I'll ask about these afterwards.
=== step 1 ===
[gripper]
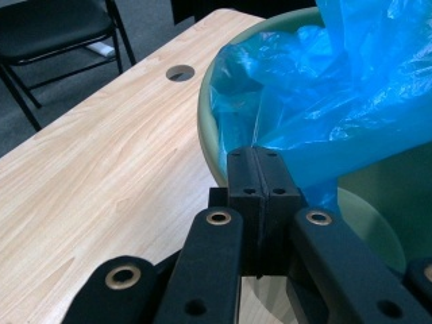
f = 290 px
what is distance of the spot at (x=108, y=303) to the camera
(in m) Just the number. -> 0.052
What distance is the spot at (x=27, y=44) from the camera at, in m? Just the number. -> 0.932
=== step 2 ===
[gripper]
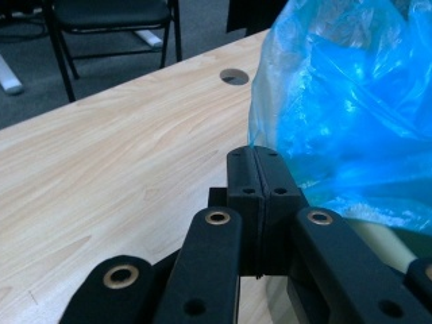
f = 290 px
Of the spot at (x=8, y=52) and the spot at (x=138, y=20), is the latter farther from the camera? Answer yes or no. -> No
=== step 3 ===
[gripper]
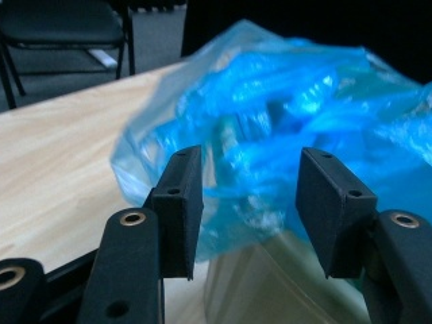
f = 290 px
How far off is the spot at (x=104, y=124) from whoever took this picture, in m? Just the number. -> 0.421
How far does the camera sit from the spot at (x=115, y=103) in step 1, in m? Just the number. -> 0.463
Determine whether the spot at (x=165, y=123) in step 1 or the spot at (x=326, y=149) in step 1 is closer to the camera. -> spot at (x=326, y=149) in step 1
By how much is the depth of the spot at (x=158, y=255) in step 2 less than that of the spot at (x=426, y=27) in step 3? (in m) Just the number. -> 0.637
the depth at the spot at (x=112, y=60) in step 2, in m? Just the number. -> 1.546
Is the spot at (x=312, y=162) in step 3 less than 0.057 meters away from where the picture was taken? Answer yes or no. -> No
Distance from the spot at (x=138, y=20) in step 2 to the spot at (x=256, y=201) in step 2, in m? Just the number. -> 1.064
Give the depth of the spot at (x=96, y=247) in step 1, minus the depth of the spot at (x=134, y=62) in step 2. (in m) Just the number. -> -1.232
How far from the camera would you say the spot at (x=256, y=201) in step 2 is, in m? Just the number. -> 0.081
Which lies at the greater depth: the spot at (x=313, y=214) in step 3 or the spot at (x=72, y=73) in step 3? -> spot at (x=72, y=73) in step 3
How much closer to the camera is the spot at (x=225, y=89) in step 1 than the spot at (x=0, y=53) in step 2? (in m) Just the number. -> 1.357
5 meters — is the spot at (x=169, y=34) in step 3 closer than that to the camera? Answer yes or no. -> Yes
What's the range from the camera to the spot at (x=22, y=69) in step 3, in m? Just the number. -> 1.462
